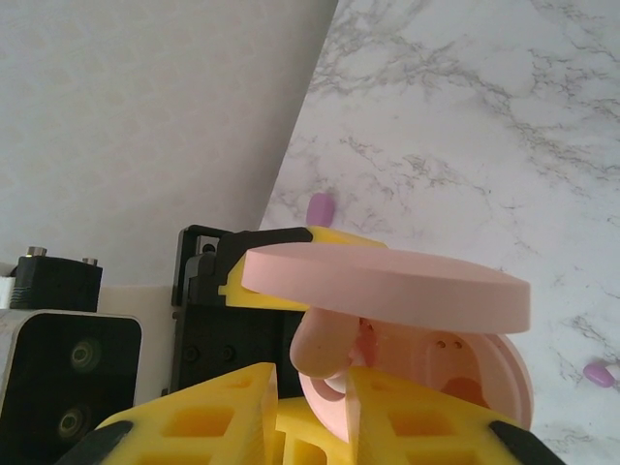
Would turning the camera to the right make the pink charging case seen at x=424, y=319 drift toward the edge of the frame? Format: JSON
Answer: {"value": "no"}
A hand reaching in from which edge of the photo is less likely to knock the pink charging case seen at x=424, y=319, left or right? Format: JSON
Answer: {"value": "left"}
